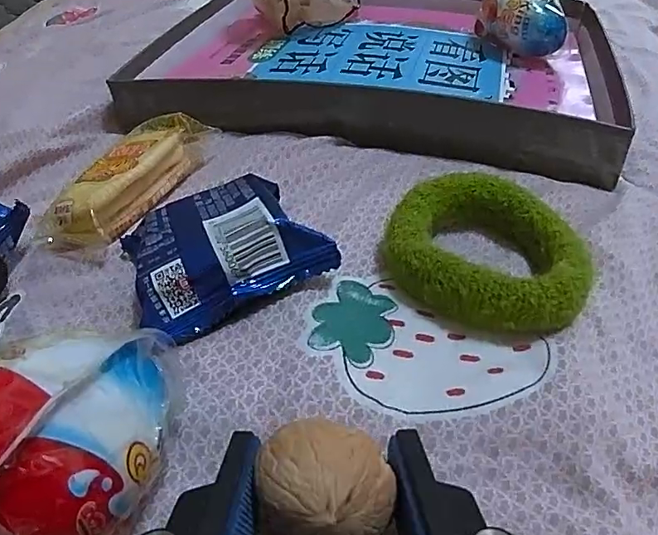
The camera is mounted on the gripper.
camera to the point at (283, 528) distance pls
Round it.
The camera is 10 centimeters from the point at (283, 528).
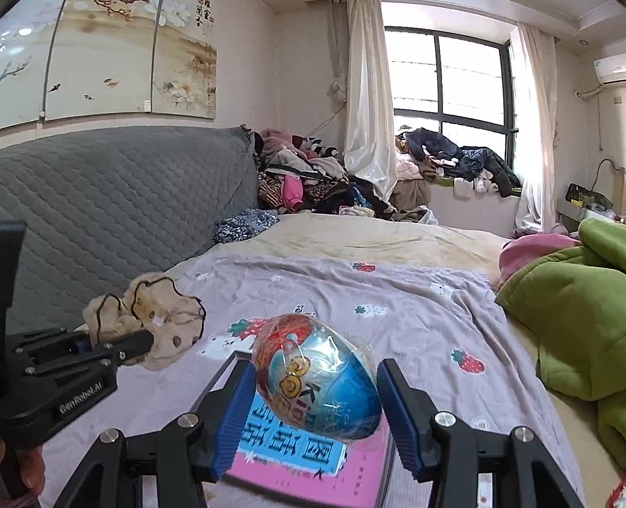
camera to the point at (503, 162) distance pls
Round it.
The camera is 235 centimeters from the point at (503, 162).
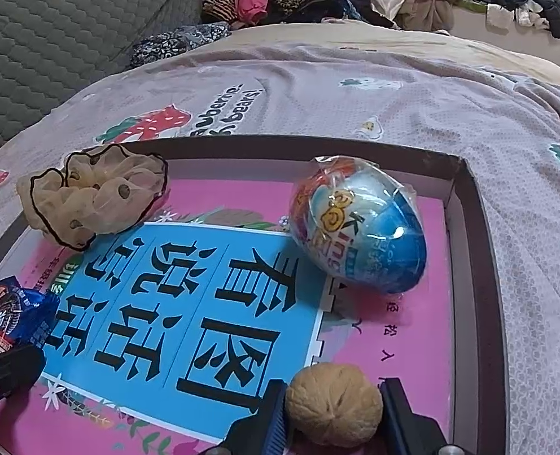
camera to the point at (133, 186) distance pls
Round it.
The camera is 21 centimeters from the point at (133, 186).
